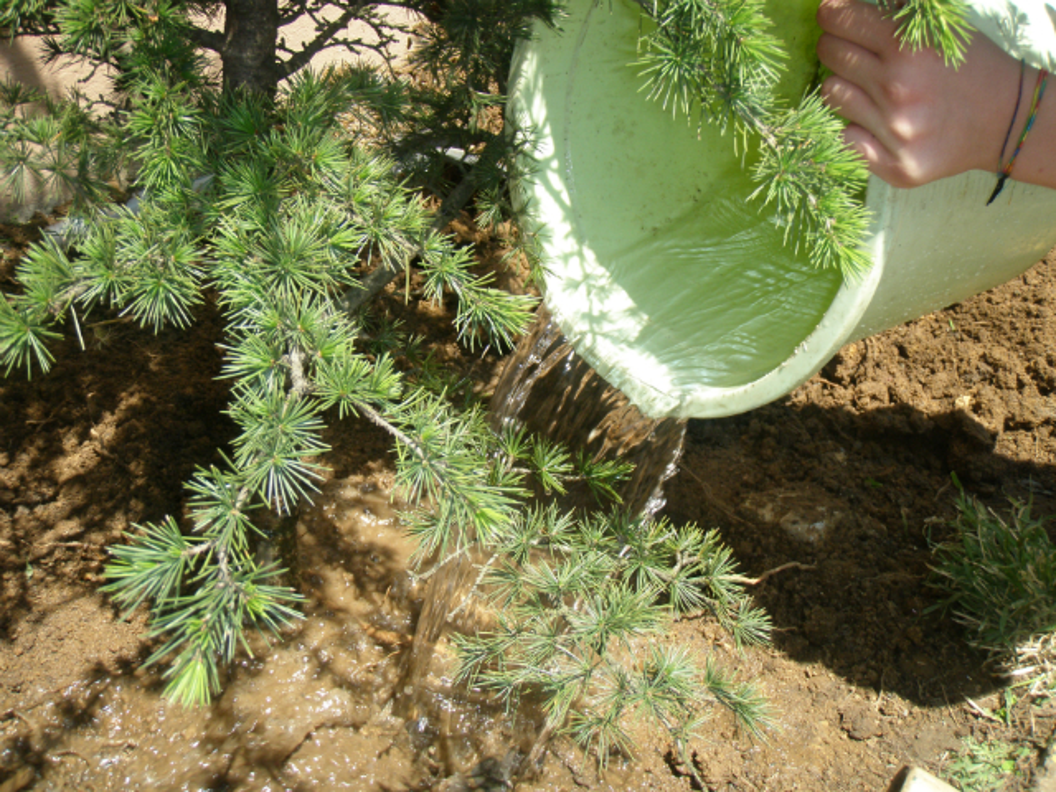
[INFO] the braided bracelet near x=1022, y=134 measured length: 0.062 meters
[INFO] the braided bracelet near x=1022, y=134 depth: 0.426 meters
